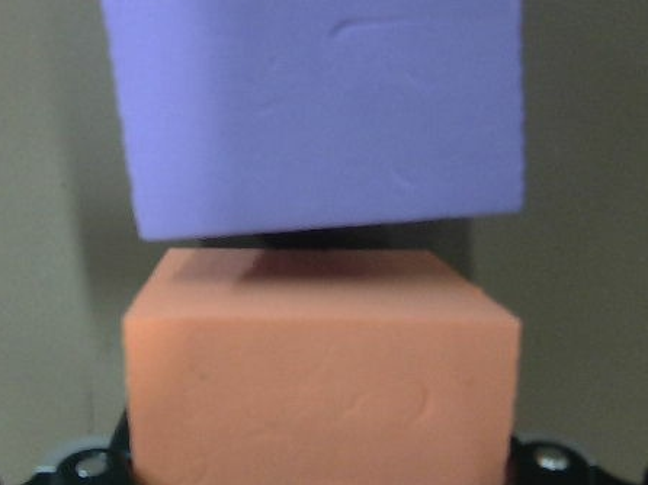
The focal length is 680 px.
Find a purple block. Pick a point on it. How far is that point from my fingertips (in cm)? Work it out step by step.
Where the fingertips would meet: at (301, 394), depth ≈ 15.9 cm
Purple block: at (307, 58), depth ≈ 10.0 cm
Ahead = object depth - fingertip depth = 10.0 - 15.9 = -5.9 cm
Right of the fingertips ≈ -0.3 cm
Down from the fingertips ≈ -6.4 cm
Total distance = √(ahead² + right² + down²) = √((-5.9)² + (-0.3)² + (-6.4)²) = 8.7 cm
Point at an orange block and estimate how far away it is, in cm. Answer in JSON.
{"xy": [321, 405], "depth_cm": 10.5}
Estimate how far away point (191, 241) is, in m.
0.170
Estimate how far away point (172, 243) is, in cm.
17.1
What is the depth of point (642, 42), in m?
0.155
